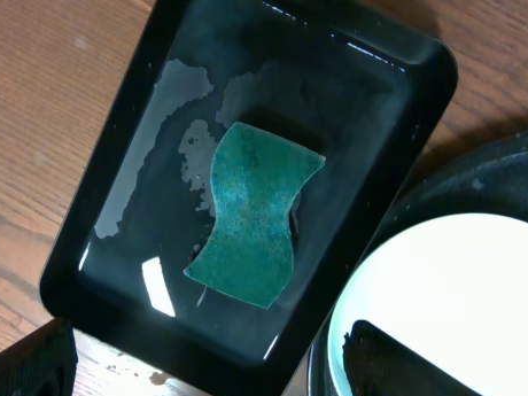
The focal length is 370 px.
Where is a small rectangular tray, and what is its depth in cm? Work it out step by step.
Location: (311, 69)
Edge pixels: (109, 114), (369, 239)
Apparent span = √((369 − 109)² + (239 − 114)²) = 288 px
Actual span ≈ 19.5 cm
Depth = focal length × actual span ÷ apparent span = 370 × 19.5 ÷ 288 = 25.1 cm
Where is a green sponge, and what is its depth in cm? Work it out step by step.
Location: (265, 167)
Edge pixels: (230, 295), (276, 135)
Apparent span = √((276 − 230)² + (295 − 135)²) = 166 px
Actual span ≈ 11.2 cm
Depth = focal length × actual span ÷ apparent span = 370 × 11.2 ÷ 166 = 25.0 cm
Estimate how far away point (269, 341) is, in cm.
29.2
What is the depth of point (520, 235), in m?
0.252
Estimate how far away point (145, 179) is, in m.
0.282
